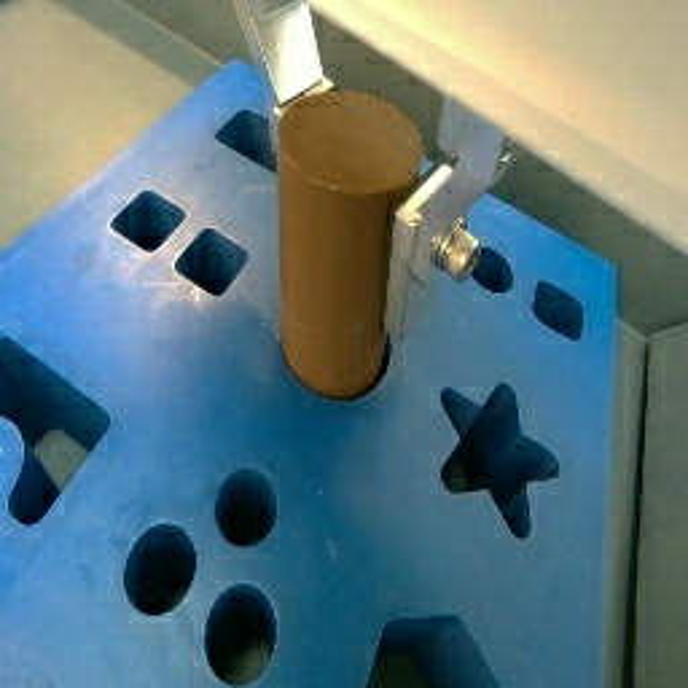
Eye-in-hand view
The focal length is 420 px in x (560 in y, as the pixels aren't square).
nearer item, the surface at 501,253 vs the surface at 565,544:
surface at 565,544
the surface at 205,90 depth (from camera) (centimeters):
22.7
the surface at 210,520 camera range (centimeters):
12.2
